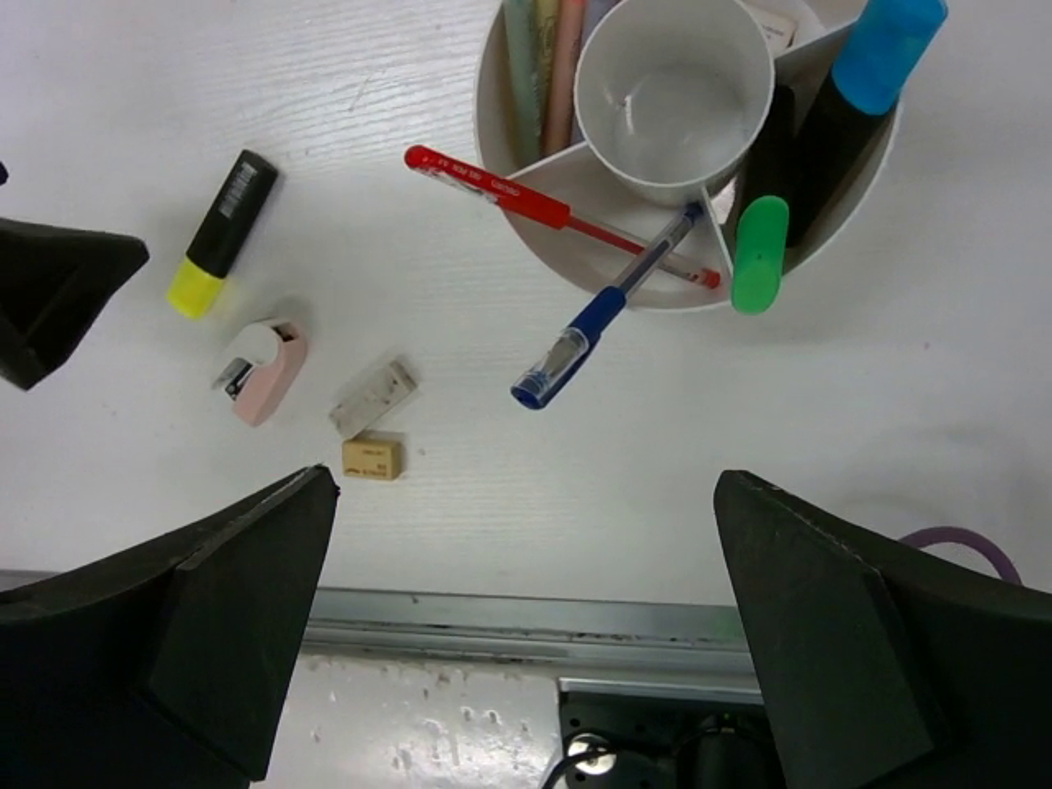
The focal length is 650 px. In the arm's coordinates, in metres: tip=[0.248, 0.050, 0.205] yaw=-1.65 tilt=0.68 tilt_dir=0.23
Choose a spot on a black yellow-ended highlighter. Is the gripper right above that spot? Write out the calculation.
Black yellow-ended highlighter: at (221, 237)
Where the gripper would land: (619, 351)
Error right in the image ≈ -0.229 m
Error up in the image ≈ 0.062 m
Image right, in the arm's axes = (cos(yaw), sin(yaw)) = (cos(-1.65), sin(-1.65)) = (-0.079, -0.997)
Image up, in the arm's axes = (-sin(yaw), cos(yaw)) = (0.997, -0.079)
Move = error right × image right + error up × image up = -0.229 × (-0.079, -0.997) + 0.062 × (0.997, -0.079) = (0.080, 0.223) m
Target = tip + move = (0.248, 0.050) + (0.080, 0.223) = (0.328, 0.273) m
Distance to move = √(0.080² + 0.223²) = 0.237 m
Lined up (within 0.02 m)? 0.237 ≥ 0.02, so no
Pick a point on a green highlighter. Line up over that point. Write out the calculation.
Green highlighter: at (768, 168)
Where the gripper would land: (619, 351)
Error right in the image ≈ 0.061 m
Error up in the image ≈ 0.081 m
Image right, in the arm's axes = (cos(yaw), sin(yaw)) = (cos(-1.65), sin(-1.65)) = (-0.079, -0.997)
Image up, in the arm's axes = (-sin(yaw), cos(yaw)) = (0.997, -0.079)
Move = error right × image right + error up × image up = 0.061 × (-0.079, -0.997) + 0.081 × (0.997, -0.079) = (0.076, -0.067) m
Target = tip + move = (0.248, 0.050) + (0.076, -0.067) = (0.324, -0.017) m
Distance to move = √(0.076² + (-0.067)²) = 0.101 m
Lined up already (within 0.02 m)? 0.101 ≥ 0.02, so no
